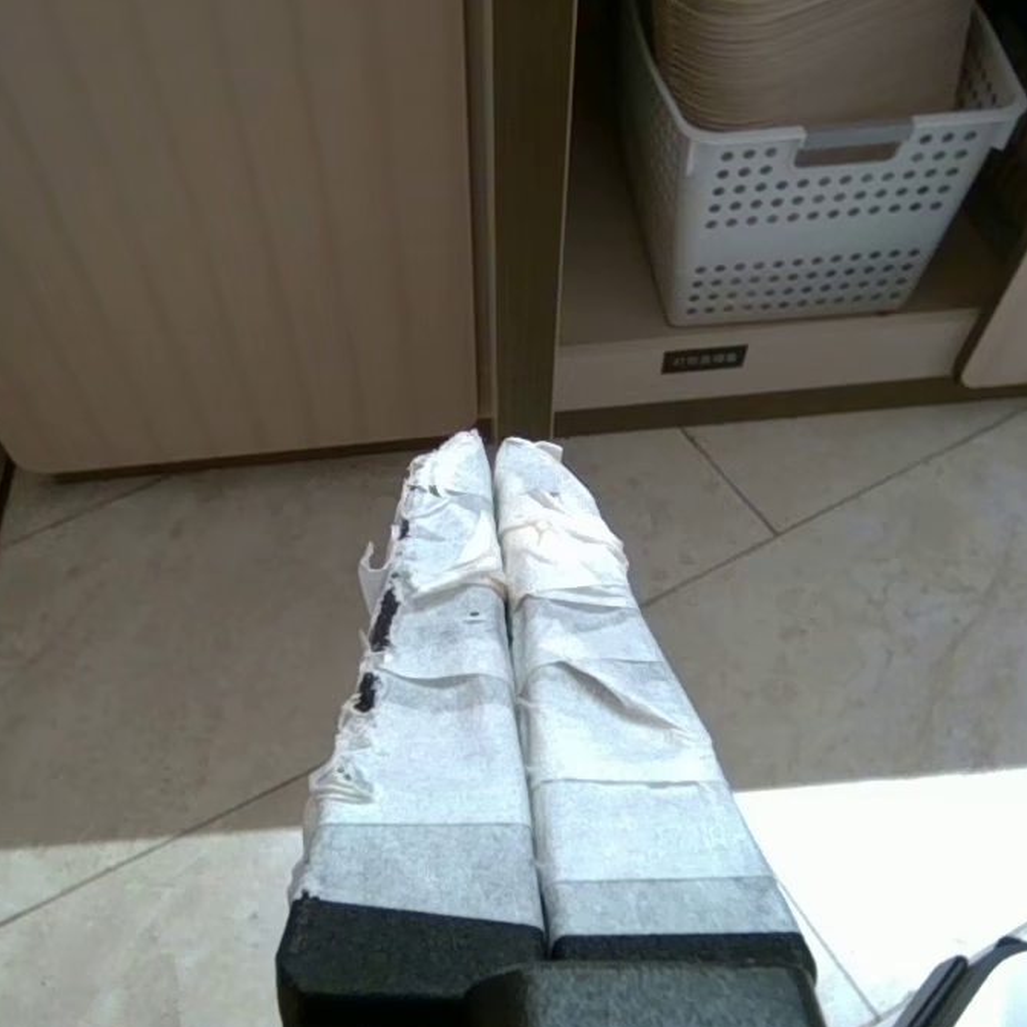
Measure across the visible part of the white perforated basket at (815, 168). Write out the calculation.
Real span ~ 28.0 cm
Opposite edges: (626, 155), (972, 179)
Apparent span = sqrt((972 - 626)**2 + (179 - 155)**2) = 347 px
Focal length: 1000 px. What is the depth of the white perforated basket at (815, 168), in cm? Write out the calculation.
Depth = focal length * real span / apparent span = 1000 * 28.0 / 347 = 80.7 cm
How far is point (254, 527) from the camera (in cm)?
90.0
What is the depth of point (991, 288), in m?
0.791
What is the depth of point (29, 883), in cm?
73.0
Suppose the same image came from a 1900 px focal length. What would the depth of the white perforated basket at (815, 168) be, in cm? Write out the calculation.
Depth = focal length * real span / apparent span = 1900 * 28.0 / 347 = 153.3 cm
